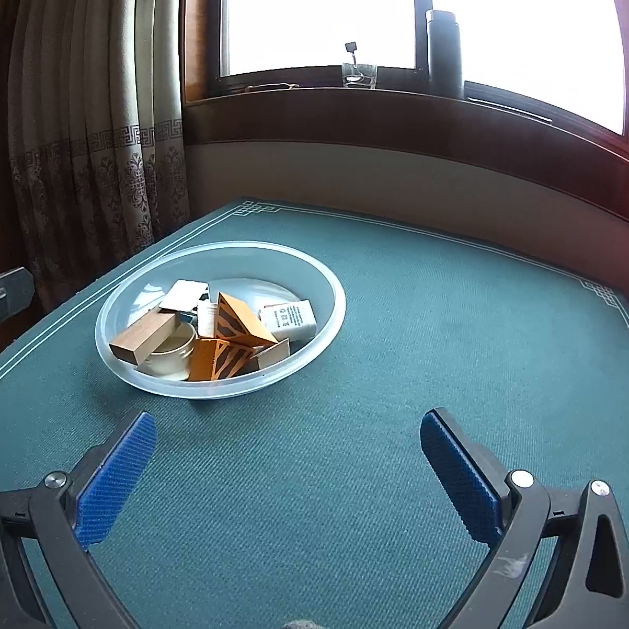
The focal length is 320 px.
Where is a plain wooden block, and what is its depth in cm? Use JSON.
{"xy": [141, 339], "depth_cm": 21.2}
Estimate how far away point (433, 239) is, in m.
0.451
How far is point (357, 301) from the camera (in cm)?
32.2
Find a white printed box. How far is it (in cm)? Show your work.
Pixel: (291, 317)
Edges: (285, 303), (291, 342)
Apparent size = √((291 - 285)² + (342 - 303)²) = 39 px
Physical size ≈ 3.3 cm
Depth = focal length × physical size / apparent size = 320 × 3.3 / 39 = 27.1 cm
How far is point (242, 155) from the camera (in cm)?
63.3
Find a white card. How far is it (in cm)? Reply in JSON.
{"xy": [184, 295], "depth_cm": 25.9}
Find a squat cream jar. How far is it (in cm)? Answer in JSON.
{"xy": [173, 350], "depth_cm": 23.6}
